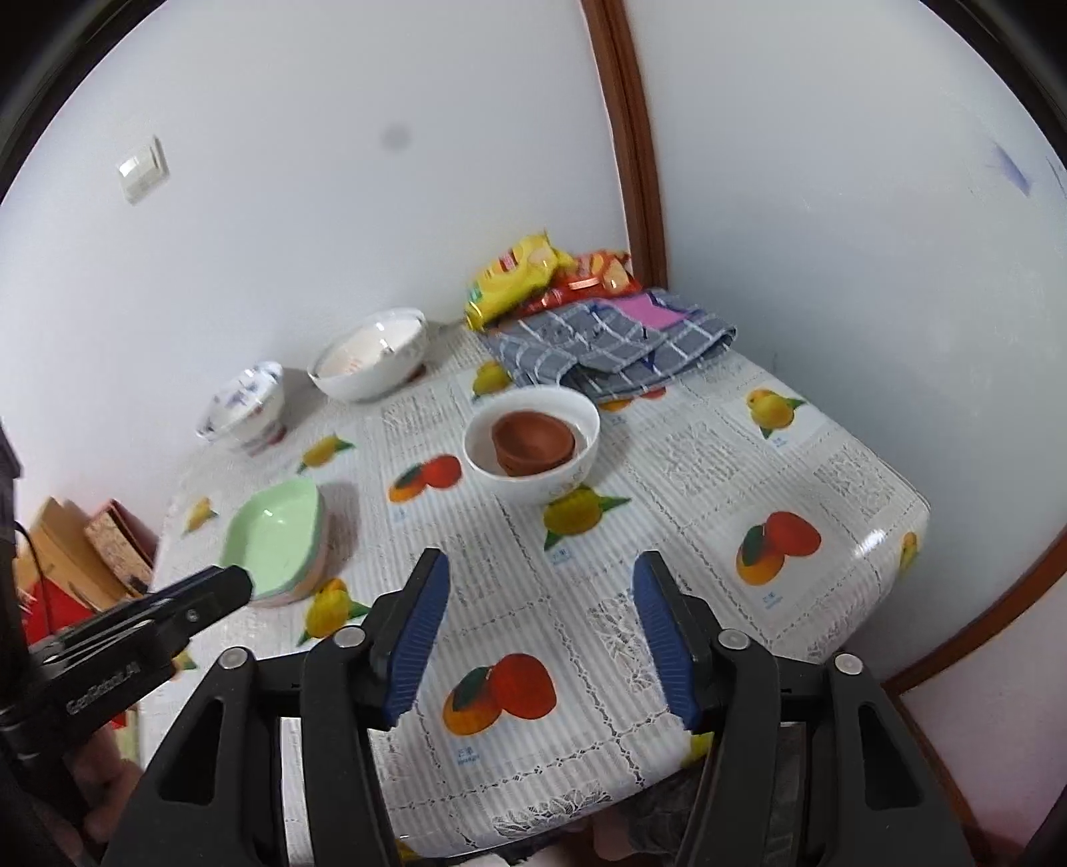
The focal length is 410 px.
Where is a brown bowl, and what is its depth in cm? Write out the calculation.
Location: (531, 443)
Endpoints: (495, 450), (571, 430)
Size in pixels = sqrt((571 - 495)**2 + (450 - 430)**2) = 79 px
True size ~ 7.2 cm
Distance = focal length * true size / size in pixels = 410 * 7.2 / 79 = 37.4 cm
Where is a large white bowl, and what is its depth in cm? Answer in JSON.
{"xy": [235, 407], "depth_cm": 56.8}
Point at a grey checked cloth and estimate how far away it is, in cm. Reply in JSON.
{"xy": [591, 347], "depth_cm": 49.5}
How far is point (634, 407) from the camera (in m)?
0.444
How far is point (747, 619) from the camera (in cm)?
25.8
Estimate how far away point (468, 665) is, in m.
0.275
